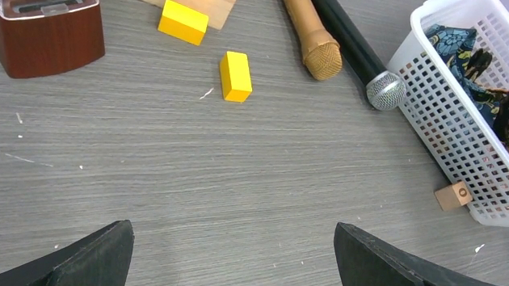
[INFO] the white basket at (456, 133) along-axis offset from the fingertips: 268 mm
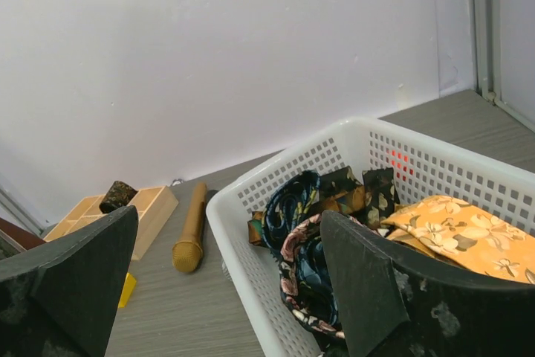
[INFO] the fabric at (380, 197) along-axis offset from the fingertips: 156 mm
